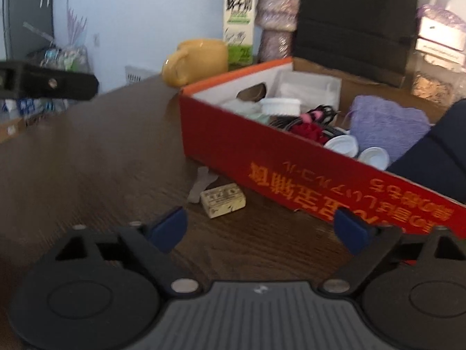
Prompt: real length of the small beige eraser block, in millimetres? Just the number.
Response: 34

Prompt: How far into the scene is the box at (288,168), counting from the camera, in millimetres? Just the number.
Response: 187

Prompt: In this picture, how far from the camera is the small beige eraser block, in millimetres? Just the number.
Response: 201

